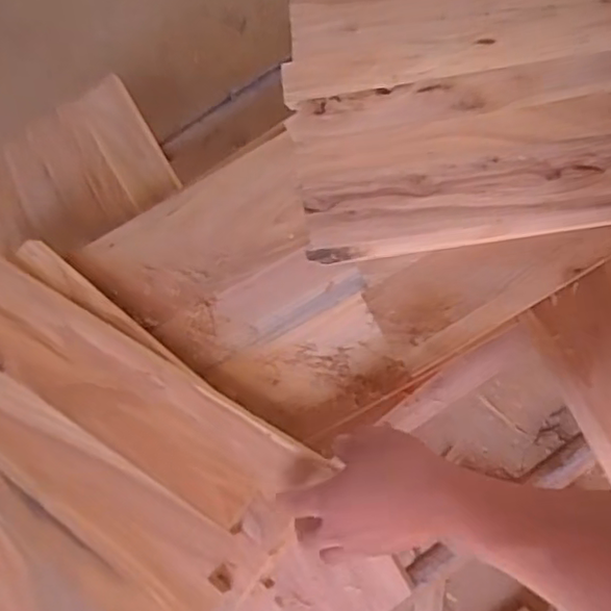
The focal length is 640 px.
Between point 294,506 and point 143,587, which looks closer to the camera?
point 294,506

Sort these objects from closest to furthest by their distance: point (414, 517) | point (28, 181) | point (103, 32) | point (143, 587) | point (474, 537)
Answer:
point (474, 537), point (414, 517), point (143, 587), point (28, 181), point (103, 32)

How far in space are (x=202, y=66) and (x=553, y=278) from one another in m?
1.197

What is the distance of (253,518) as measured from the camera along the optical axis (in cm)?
61.1

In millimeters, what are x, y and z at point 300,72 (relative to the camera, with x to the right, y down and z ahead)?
(-3, -242, 641)

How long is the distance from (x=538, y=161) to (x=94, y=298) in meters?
0.468

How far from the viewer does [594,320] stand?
0.547 meters

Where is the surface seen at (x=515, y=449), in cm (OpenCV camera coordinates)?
(39.7, 26.1, 118.4)

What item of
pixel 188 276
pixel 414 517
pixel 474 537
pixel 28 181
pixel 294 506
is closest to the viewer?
pixel 474 537

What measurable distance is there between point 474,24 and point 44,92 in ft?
3.990

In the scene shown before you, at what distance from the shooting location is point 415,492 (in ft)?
1.475

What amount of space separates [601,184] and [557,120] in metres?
0.074

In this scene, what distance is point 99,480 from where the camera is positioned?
0.649m

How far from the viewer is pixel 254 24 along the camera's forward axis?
147.8 cm

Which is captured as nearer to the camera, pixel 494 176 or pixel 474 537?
pixel 474 537

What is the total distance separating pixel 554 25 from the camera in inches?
21.73

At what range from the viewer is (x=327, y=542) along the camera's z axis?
0.525 metres

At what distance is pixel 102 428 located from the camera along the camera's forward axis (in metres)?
0.656

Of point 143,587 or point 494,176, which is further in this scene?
point 143,587

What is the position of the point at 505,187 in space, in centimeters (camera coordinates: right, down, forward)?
(18.6, -10.9, 55.6)

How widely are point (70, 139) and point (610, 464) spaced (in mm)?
763

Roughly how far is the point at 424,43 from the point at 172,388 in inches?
16.10

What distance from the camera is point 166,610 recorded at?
60.9 centimetres
